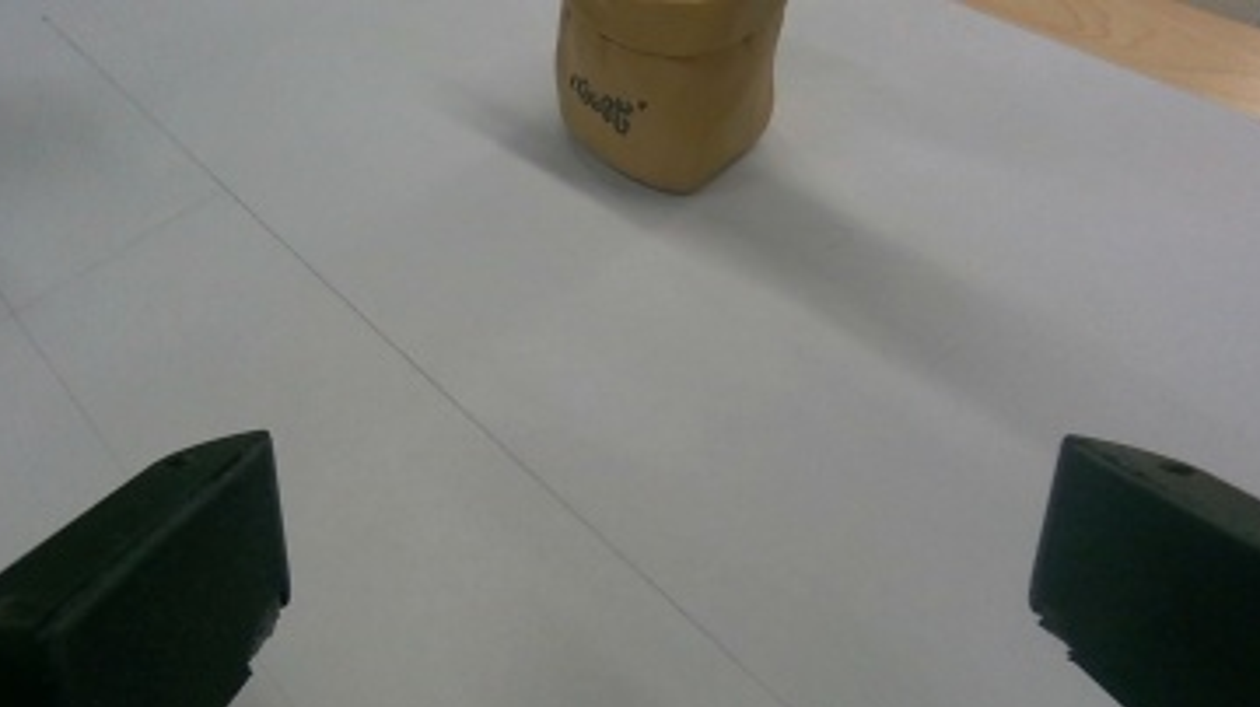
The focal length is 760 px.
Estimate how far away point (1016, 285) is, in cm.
26.0
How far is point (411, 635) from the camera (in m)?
0.210
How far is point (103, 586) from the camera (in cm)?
6.1
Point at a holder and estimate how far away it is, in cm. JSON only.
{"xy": [663, 89], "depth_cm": 25.4}
